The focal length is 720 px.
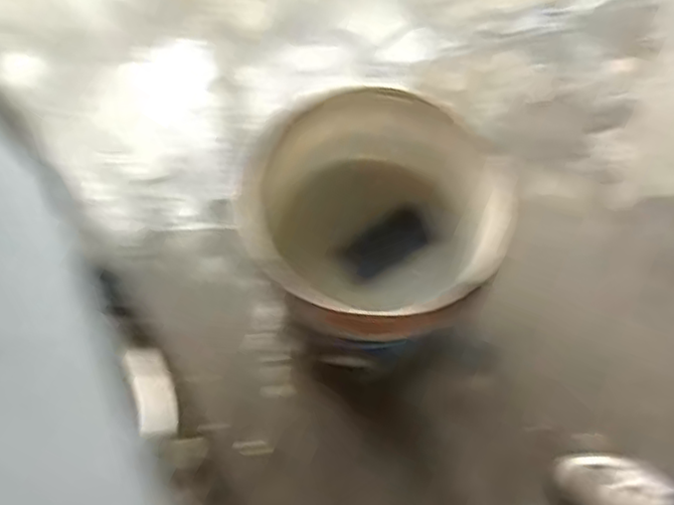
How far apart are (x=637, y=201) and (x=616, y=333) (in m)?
0.257

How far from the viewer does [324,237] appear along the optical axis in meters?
1.233

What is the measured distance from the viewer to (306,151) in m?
1.044

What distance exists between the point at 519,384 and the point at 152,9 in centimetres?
98.7

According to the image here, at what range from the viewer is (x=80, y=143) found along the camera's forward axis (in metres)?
1.289

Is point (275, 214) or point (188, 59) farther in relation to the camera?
point (188, 59)

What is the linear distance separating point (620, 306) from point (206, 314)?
2.207ft

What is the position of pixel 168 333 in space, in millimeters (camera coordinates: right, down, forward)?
(-257, 124, 1097)

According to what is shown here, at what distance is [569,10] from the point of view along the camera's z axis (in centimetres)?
147.0

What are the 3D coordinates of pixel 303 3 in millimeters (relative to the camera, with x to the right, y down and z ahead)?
(-66, -485, 1399)

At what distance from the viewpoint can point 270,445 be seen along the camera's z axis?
1.081 meters

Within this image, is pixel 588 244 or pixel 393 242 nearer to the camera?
pixel 393 242

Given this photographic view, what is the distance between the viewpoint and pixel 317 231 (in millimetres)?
1226

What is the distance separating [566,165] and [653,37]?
1.331 feet

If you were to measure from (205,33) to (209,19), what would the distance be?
2.8 cm

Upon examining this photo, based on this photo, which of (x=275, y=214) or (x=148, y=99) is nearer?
(x=275, y=214)

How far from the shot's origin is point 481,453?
3.611 ft

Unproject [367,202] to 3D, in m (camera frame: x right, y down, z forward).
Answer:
(0.049, -0.080, 1.147)

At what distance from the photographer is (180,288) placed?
1.114 m

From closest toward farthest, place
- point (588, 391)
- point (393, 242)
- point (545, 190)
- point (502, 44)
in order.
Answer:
point (393, 242) < point (588, 391) < point (545, 190) < point (502, 44)

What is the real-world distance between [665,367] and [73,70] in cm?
116.4

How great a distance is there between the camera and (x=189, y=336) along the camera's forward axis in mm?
1104

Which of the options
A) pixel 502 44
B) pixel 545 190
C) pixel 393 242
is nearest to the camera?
pixel 393 242
